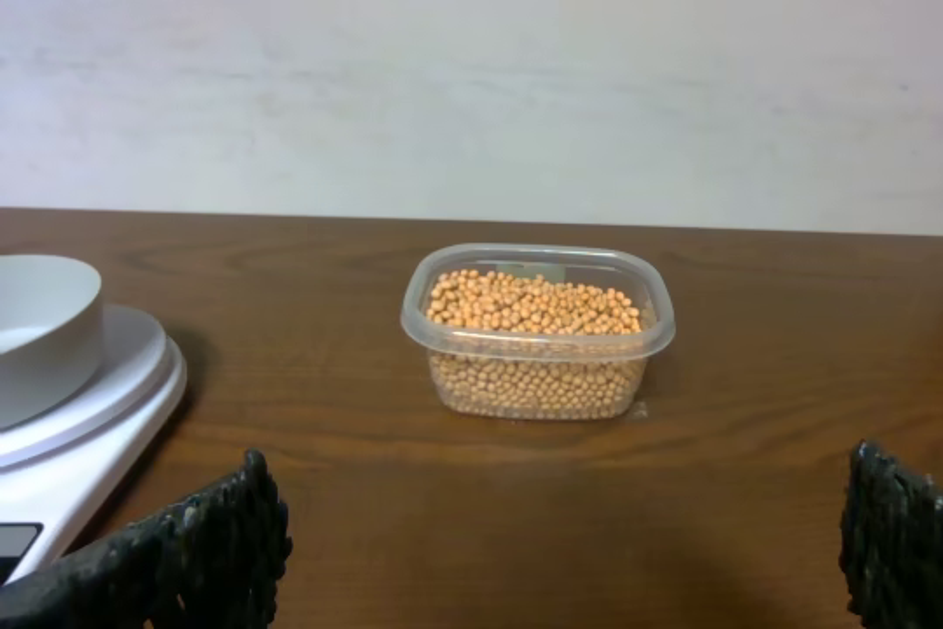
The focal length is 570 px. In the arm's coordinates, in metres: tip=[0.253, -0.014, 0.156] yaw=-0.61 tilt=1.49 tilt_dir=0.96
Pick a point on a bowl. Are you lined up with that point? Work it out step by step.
Bowl: pixel (48, 282)
Going straight down, the gripper lands: below the picture
Error right in the picture ≈ -0.288 m
Error up in the picture ≈ 0.220 m
Picture right, in the arm's axes = (cos(yaw), sin(yaw)) = (cos(-0.61), sin(-0.61)) = (0.820, -0.573)
Picture up, in the arm's axes = (-sin(yaw), cos(yaw)) = (0.573, 0.820)
Move = error right * picture right + error up * picture up = -0.288 * (0.820, -0.573) + 0.220 * (0.573, 0.820) = (-0.110, 0.345) m
Goal = tip + move = (0.253, -0.014) + (-0.110, 0.345) = (0.143, 0.331) m
Distance to move = sqrt((-0.110)^2 + 0.345^2) = 0.362 m
Lined up (within 0.02 m)? 0.362 >= 0.02, so no
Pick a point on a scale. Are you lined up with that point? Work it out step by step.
Scale: pixel (72, 451)
Going straight down, the gripper lands: below the picture
Error right in the picture ≈ -0.235 m
Error up in the picture ≈ 0.141 m
Picture right, in the arm's axes = (cos(yaw), sin(yaw)) = (cos(-0.61), sin(-0.61)) = (0.820, -0.573)
Picture up, in the arm's axes = (-sin(yaw), cos(yaw)) = (0.573, 0.820)
Move = error right * picture right + error up * picture up = -0.235 * (0.820, -0.573) + 0.141 * (0.573, 0.820) = (-0.112, 0.250) m
Goal = tip + move = (0.253, -0.014) + (-0.112, 0.250) = (0.141, 0.236) m
Distance to move = sqrt((-0.112)^2 + 0.250^2) = 0.274 m
Lined up (within 0.02 m)? 0.274 >= 0.02, so no
